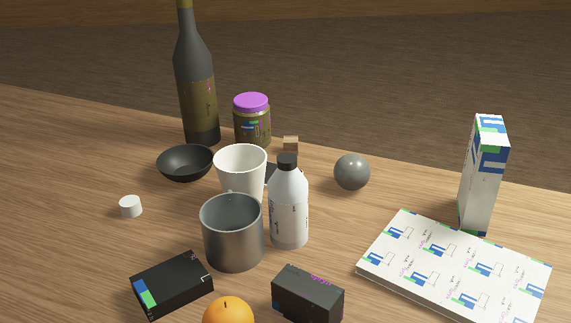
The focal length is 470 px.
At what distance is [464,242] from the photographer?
2.347 ft

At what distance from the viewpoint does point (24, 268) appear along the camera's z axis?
0.717 m

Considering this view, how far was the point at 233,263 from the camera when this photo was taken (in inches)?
26.98

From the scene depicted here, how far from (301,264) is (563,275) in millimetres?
376

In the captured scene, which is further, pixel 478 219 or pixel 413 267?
pixel 478 219

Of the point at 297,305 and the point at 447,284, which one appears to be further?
the point at 447,284

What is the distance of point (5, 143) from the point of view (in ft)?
3.372

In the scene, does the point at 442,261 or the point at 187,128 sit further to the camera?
the point at 187,128

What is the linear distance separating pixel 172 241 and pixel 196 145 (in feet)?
0.776

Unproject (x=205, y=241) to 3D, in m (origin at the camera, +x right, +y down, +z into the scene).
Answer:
(-0.118, 0.118, 0.690)

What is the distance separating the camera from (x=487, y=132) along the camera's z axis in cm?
68.5

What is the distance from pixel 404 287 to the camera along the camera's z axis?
646mm

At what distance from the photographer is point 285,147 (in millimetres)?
948

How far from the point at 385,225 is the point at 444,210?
111 mm

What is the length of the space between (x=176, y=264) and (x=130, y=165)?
339 mm

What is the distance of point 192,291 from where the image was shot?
25.42 inches

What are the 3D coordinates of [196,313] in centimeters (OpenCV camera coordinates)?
(-12.1, 20.5, 63.9)
